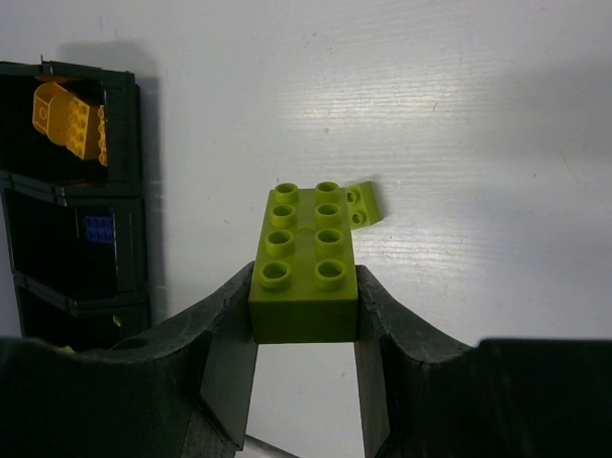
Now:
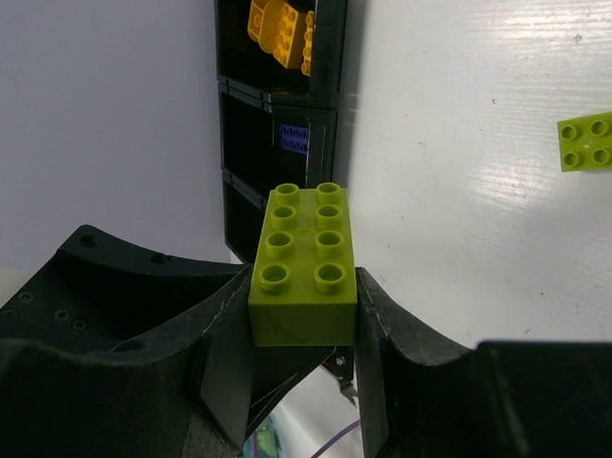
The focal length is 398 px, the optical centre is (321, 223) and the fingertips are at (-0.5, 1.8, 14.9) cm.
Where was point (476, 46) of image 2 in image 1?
[256, 137]
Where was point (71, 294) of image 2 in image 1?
out of view
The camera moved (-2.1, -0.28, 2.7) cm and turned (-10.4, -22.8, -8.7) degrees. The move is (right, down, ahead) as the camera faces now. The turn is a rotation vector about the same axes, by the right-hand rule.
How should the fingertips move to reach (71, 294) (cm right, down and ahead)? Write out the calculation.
Same point in image 1: out of view, so can't triangulate
Estimated depth ≈ 17.2 cm
Right of the camera ≈ -11.0 cm
Down from the camera ≈ 3.1 cm
Offset = (right, down, depth) − fingertips = (-11.0, 3.1, 17.2) − (-0.5, 1.8, 14.9) = (-10.5, 1.3, 2.3) cm
Between the fingers? no
